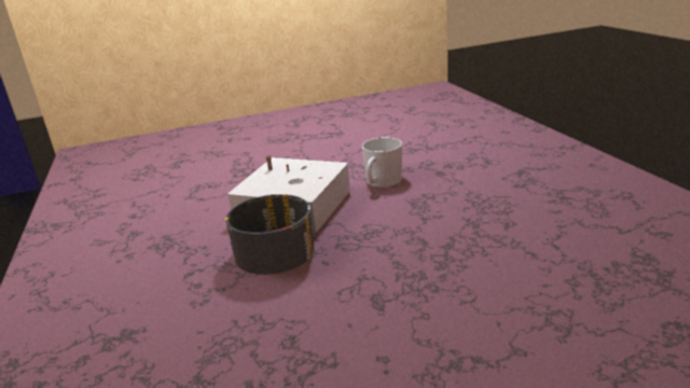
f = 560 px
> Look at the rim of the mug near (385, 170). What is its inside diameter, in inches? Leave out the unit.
3.1
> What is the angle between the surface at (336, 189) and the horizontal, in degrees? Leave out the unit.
90
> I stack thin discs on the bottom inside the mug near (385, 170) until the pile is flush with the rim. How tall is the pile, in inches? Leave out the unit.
2.9
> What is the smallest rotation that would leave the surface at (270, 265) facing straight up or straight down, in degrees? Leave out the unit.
89
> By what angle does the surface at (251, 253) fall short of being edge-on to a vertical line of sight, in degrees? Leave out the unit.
1
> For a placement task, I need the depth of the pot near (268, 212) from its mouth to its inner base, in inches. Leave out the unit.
2.9
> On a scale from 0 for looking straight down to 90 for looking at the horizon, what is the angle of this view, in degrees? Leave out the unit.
64
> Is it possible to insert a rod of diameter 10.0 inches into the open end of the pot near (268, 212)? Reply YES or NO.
NO
